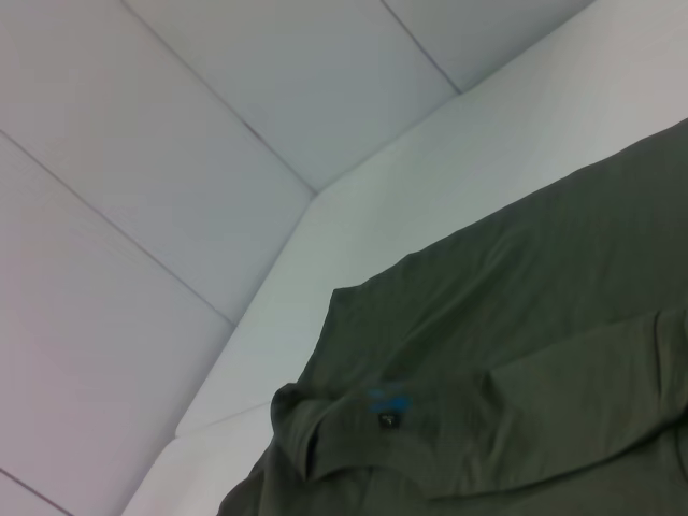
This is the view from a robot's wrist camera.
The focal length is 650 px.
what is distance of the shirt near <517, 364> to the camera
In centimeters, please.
~47.9 centimeters.
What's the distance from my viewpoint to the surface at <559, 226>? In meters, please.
~0.570 meters.
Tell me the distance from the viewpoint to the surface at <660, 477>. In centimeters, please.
~33.0 centimeters.
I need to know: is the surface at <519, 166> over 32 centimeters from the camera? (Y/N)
Y.
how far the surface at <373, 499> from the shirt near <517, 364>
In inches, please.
~5.9 inches.
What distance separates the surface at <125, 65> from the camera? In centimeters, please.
~115.9 centimeters.
